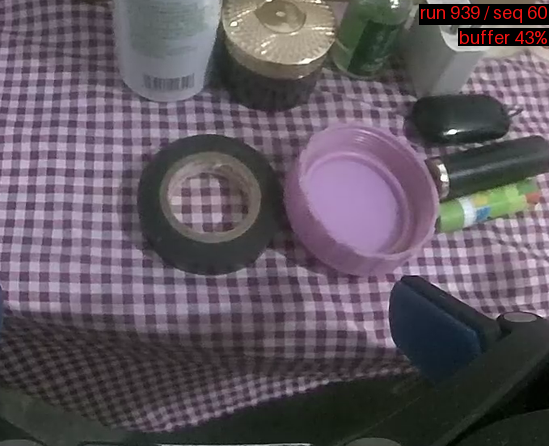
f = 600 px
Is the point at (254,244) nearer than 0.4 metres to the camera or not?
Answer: Yes.
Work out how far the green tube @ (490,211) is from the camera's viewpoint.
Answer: It's about 0.292 metres away.
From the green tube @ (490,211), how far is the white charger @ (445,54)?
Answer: approx 0.083 metres
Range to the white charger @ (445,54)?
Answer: About 0.295 metres.
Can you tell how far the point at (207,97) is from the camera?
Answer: Its depth is about 0.308 metres.
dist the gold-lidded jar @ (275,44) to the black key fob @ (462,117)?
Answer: roughly 0.111 metres
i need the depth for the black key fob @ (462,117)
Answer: It's about 0.313 metres away.
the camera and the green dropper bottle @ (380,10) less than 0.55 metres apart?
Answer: Yes.
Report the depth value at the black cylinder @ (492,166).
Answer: 0.292 metres or so.
